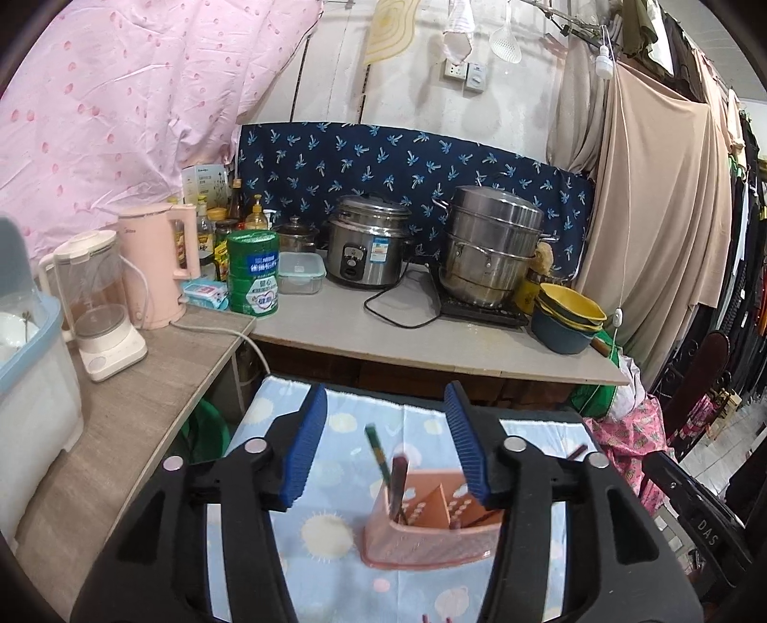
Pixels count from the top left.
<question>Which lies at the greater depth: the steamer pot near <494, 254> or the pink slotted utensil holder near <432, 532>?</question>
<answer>the steamer pot</answer>
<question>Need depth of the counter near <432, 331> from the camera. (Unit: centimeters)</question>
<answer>about 73.6 centimeters</answer>
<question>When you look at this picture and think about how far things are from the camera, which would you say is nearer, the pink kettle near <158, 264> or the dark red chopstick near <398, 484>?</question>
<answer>the dark red chopstick</answer>
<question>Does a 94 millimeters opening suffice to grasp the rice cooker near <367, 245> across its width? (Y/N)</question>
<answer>N</answer>
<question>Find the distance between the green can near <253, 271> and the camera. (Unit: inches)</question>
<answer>about 23.3 inches</answer>
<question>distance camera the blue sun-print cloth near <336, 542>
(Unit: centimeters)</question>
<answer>about 26.6 centimeters</answer>
